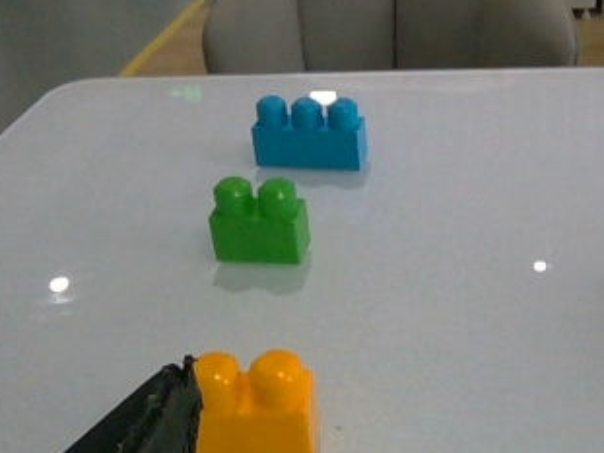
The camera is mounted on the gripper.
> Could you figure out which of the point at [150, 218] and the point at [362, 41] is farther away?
The point at [362, 41].
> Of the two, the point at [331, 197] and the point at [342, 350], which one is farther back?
The point at [331, 197].
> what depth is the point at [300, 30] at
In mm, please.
~1067 millimeters.
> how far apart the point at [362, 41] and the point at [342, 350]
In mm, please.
~658 millimeters.
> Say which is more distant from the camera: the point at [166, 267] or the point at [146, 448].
The point at [166, 267].
